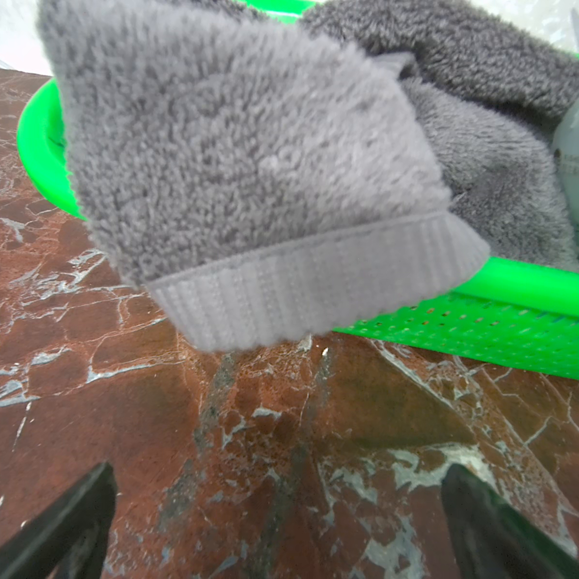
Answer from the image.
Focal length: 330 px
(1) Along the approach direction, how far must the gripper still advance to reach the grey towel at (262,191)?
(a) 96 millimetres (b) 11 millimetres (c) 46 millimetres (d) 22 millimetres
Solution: b
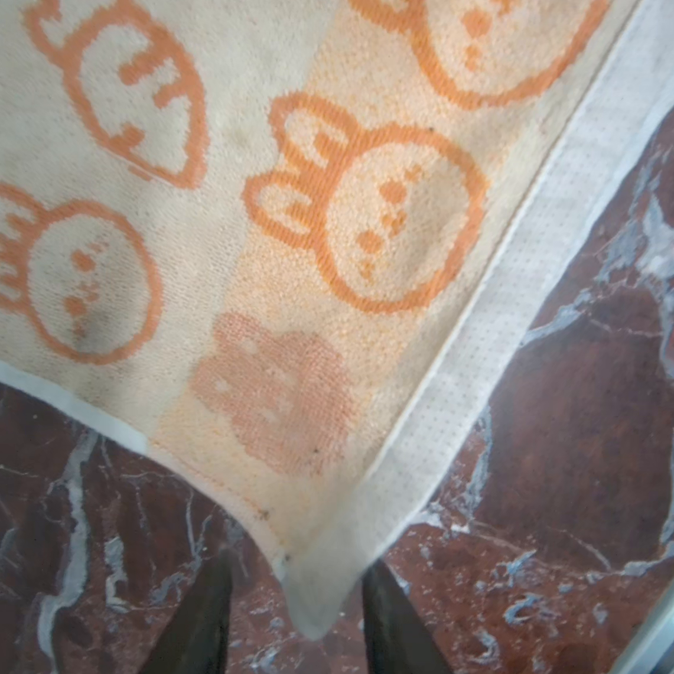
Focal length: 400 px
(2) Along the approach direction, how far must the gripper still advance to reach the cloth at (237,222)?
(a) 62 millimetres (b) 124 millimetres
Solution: a
